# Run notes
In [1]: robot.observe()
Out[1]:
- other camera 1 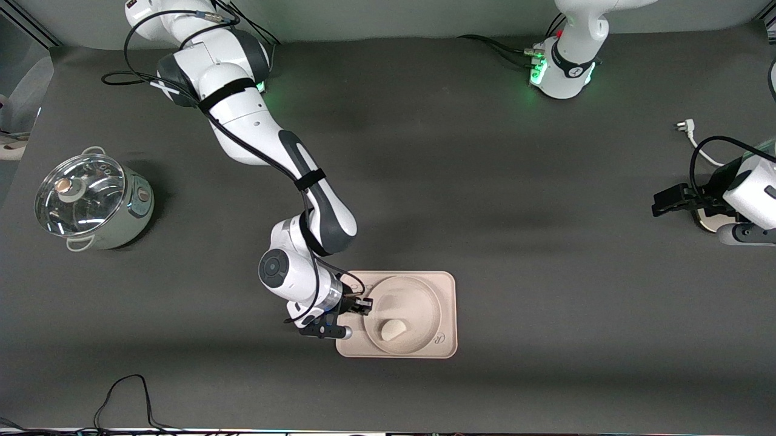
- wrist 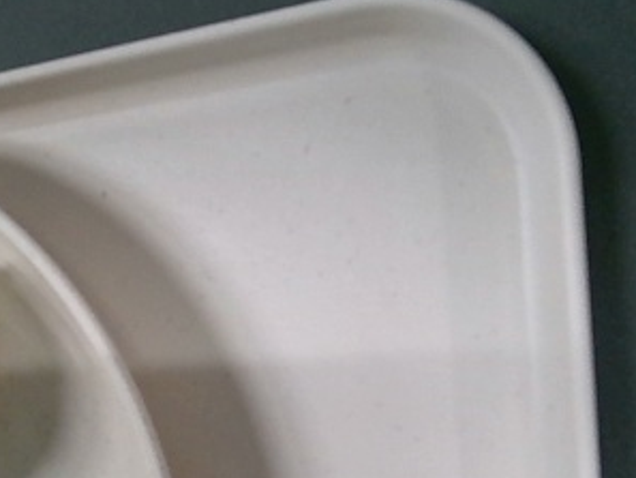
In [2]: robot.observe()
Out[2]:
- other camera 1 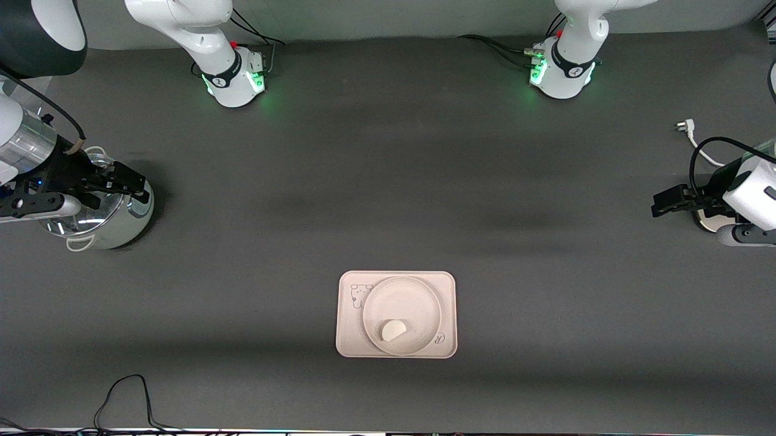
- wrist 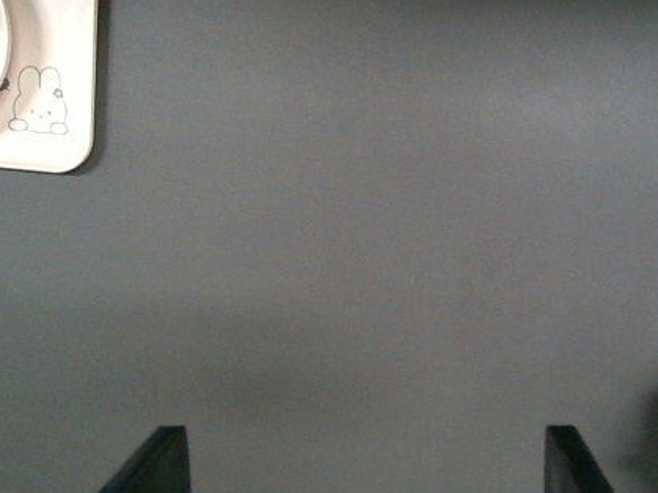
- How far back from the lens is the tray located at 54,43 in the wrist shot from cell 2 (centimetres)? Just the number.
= 59.6
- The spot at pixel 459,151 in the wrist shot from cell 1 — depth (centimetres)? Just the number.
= 15.3
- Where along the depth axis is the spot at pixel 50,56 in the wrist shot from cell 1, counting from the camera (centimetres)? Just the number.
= 18.3
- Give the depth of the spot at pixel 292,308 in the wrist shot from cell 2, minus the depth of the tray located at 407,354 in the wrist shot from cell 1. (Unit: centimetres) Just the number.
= 44.0
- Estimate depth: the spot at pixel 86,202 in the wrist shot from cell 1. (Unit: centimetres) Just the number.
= 17.5
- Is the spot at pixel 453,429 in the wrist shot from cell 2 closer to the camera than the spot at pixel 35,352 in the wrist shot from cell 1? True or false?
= false
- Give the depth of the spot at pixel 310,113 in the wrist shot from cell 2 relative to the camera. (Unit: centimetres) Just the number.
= 56.6
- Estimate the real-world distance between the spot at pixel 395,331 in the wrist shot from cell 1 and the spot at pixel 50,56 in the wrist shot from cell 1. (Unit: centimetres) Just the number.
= 9.7
